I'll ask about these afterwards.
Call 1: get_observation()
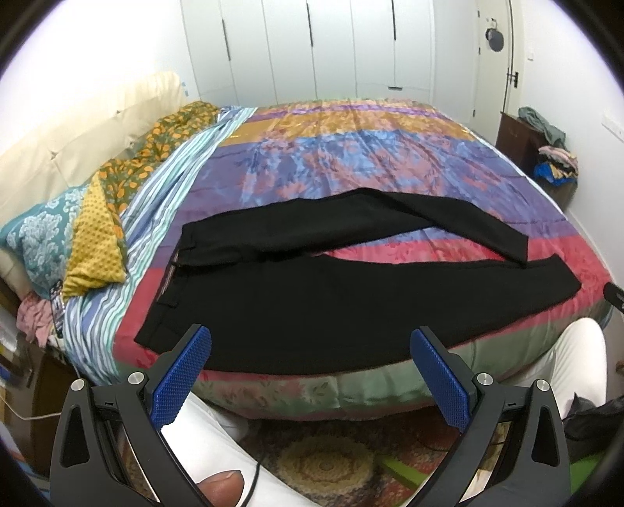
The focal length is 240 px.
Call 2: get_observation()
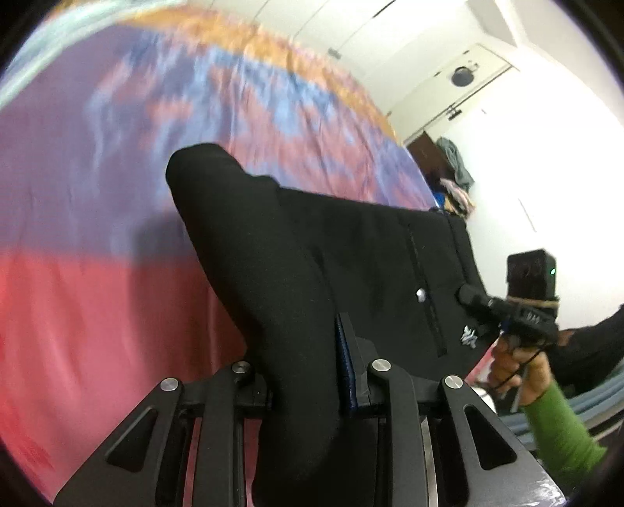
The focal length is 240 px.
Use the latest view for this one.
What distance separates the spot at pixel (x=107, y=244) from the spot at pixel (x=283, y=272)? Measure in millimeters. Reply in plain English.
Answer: The direct distance between the spot at pixel (x=107, y=244) and the spot at pixel (x=283, y=272) works out to 189 millimeters.
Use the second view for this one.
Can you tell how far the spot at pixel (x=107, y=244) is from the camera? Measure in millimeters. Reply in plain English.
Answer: Relative to the camera, the spot at pixel (x=107, y=244) sits at a depth of 165 millimeters.
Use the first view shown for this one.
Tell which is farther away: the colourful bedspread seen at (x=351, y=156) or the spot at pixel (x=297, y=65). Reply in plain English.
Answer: Of the colourful bedspread seen at (x=351, y=156) and the spot at pixel (x=297, y=65), the one sitting further away is the spot at pixel (x=297, y=65).
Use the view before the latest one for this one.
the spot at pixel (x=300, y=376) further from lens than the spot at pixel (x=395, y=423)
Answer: no
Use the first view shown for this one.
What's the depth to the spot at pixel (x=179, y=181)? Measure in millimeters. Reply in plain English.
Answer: The range from the camera to the spot at pixel (x=179, y=181) is 720 millimeters.
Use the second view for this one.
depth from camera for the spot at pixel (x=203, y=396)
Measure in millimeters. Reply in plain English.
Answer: The spot at pixel (x=203, y=396) is at a depth of 64 millimeters.
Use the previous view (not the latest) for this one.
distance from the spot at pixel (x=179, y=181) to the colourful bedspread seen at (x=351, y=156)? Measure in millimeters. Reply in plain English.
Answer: The colourful bedspread seen at (x=351, y=156) lies at a distance from the spot at pixel (x=179, y=181) of about 596 millimeters.
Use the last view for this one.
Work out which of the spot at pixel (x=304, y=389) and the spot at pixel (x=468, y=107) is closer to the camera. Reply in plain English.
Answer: Of the spot at pixel (x=304, y=389) and the spot at pixel (x=468, y=107), the camera is closer to the spot at pixel (x=304, y=389).
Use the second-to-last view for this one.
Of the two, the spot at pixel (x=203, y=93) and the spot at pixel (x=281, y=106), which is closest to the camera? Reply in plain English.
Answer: When the spot at pixel (x=203, y=93) and the spot at pixel (x=281, y=106) are compared by distance to the camera, the closer is the spot at pixel (x=281, y=106).
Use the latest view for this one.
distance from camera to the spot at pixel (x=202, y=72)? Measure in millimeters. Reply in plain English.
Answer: By my estimate, the spot at pixel (x=202, y=72) is 354 millimeters from the camera.
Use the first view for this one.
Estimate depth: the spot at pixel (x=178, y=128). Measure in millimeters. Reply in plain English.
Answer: The spot at pixel (x=178, y=128) has a depth from the camera of 956 millimeters.
